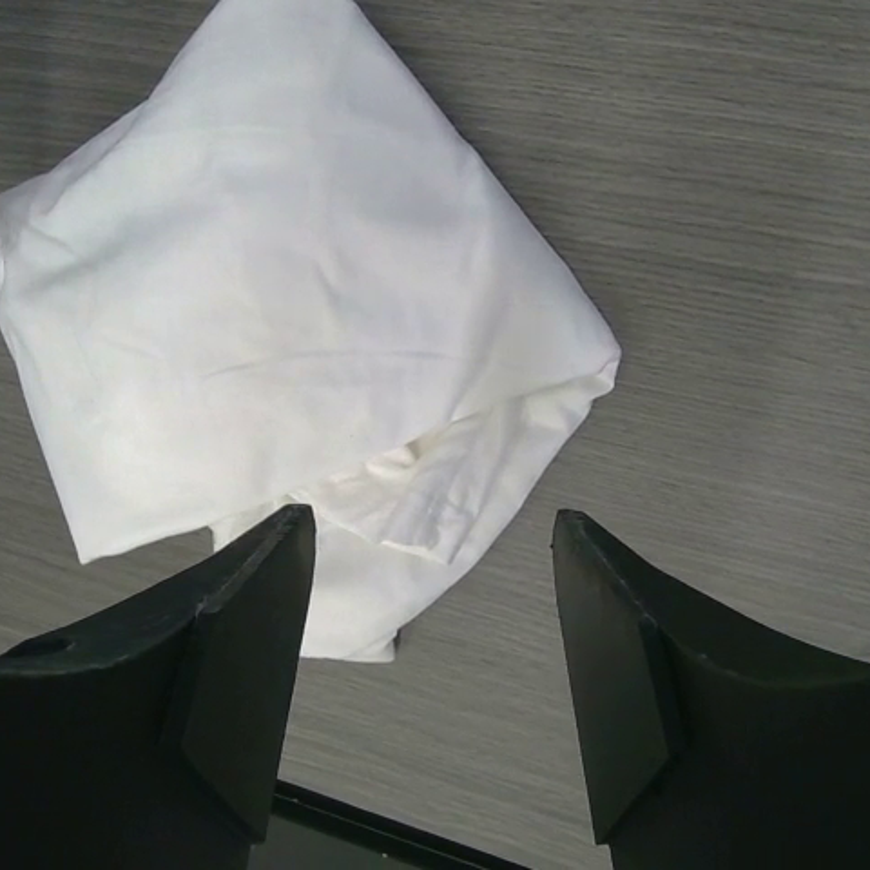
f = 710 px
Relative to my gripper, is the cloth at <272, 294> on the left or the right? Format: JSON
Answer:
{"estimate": "left"}
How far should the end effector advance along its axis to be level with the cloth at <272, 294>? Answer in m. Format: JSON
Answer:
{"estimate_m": 0.124}
